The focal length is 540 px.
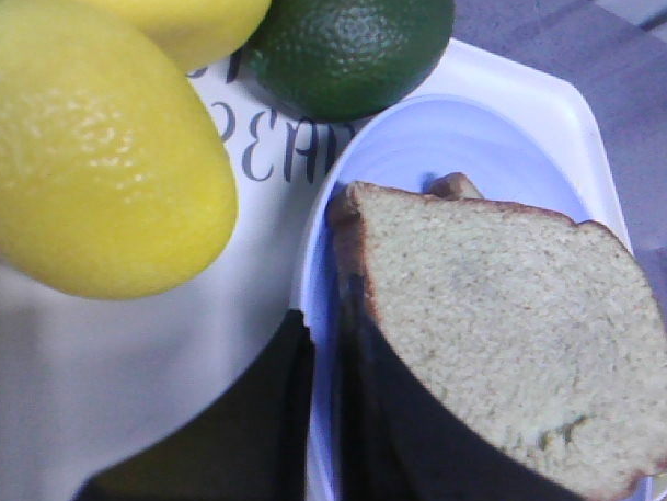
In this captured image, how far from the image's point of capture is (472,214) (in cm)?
21.2

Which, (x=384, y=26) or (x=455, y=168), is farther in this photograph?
(x=455, y=168)

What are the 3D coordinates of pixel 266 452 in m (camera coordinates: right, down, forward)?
(-0.008, 0.023, 0.064)

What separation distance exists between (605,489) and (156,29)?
0.656 feet

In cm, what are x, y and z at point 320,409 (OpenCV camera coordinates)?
(-0.4, 4.4, 15.3)

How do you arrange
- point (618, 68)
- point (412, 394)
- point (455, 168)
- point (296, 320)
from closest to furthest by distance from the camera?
point (412, 394) → point (296, 320) → point (455, 168) → point (618, 68)

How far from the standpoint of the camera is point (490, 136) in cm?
25.7

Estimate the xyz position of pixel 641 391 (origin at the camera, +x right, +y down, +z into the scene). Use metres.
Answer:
(0.120, 0.055, 0.212)

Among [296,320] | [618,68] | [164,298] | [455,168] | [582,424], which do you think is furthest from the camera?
[618,68]

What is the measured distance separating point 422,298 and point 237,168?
0.270ft

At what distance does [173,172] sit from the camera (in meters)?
0.121

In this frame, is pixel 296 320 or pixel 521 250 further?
pixel 521 250

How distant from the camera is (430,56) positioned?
201mm

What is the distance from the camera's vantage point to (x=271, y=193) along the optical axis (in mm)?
206

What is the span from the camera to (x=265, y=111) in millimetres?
213

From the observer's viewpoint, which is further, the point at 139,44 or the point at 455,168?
the point at 455,168

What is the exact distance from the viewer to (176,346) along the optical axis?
0.170 metres

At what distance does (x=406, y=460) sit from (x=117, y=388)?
0.118 metres

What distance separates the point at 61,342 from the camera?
0.150 meters

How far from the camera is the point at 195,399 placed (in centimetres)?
17.0

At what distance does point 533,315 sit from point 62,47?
0.173 m

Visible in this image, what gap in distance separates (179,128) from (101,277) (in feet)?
0.126

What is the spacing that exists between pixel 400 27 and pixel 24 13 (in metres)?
0.121
